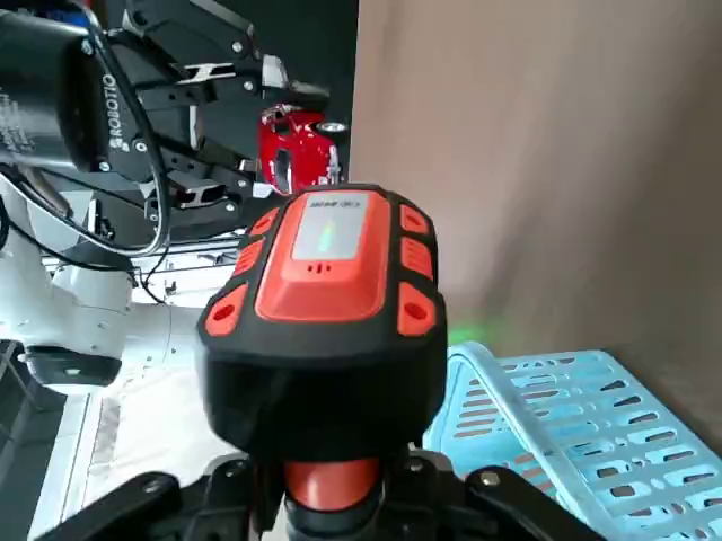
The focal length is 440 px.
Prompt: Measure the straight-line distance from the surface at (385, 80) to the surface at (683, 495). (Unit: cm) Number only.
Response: 98.1

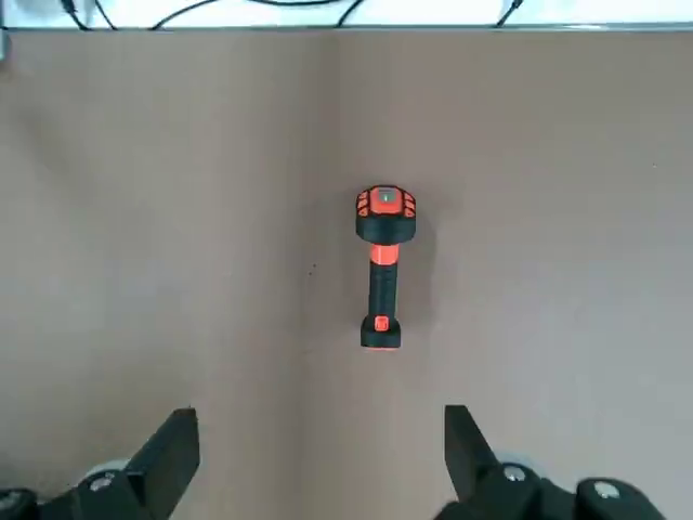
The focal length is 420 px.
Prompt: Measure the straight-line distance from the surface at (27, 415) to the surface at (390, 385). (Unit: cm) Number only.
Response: 53.0

